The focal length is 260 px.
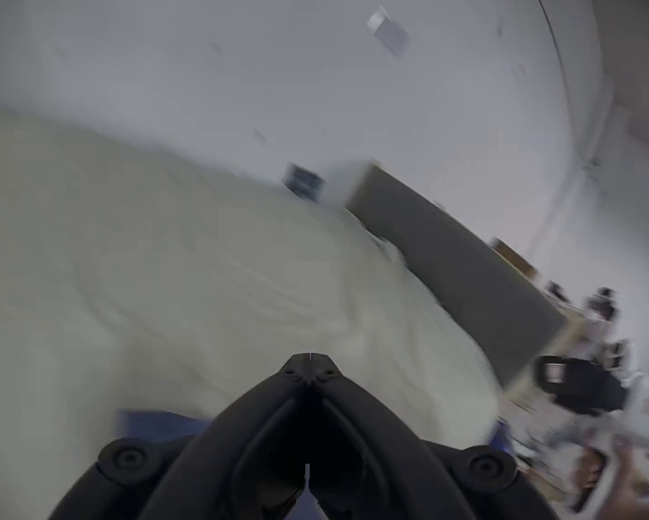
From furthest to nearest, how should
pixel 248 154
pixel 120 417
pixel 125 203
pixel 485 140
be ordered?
pixel 485 140, pixel 248 154, pixel 125 203, pixel 120 417

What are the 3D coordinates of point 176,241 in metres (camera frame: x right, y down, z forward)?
(-0.305, -0.036, 0.477)

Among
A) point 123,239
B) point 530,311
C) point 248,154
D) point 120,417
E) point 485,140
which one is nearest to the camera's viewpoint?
point 120,417

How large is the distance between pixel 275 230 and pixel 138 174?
0.448 m

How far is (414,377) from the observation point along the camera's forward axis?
21.08 inches

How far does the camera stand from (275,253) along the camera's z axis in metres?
0.657

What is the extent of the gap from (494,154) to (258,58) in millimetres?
2205

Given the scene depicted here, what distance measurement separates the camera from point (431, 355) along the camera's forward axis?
634 mm

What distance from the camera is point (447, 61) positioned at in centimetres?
117.8

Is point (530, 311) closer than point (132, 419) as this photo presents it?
No

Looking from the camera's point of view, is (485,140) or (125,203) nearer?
(125,203)

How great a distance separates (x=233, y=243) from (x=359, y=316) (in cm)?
35.1

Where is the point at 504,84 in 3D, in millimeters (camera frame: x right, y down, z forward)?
(1518, -1421, 1471)

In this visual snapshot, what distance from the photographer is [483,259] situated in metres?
0.766

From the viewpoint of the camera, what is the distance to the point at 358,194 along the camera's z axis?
4.249ft

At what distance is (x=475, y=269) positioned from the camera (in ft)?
2.568

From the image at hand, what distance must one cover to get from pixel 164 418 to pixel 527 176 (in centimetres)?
336.9

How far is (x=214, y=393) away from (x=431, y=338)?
615 mm

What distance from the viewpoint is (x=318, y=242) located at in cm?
85.3

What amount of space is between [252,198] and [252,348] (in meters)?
0.623

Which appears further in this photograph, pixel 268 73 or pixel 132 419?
pixel 268 73

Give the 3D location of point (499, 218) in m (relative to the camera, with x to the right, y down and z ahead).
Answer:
(1.794, -0.406, 2.251)

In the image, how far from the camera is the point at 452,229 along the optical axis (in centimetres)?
87.7
